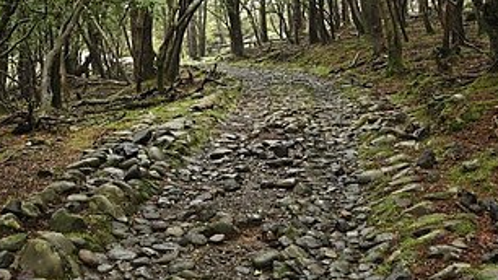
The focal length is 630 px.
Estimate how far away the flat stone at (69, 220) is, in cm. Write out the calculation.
Endpoints: (52, 214), (86, 228)
Actual size ≈ 38.5 cm
Size in pixels = √((86 − 52)² + (228 − 214)²) = 37 px
Distance = focal length × actual size ÷ size in pixels = 630 × 38.5 ÷ 37 = 655.5 cm
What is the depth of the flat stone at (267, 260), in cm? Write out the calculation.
Endpoints: (251, 265), (280, 254)
Actual size ≈ 29.6 cm
Size in pixels = √((280 − 251)² + (265 − 254)²) = 31 px
Distance = focal length × actual size ÷ size in pixels = 630 × 29.6 ÷ 31 = 601.5 cm
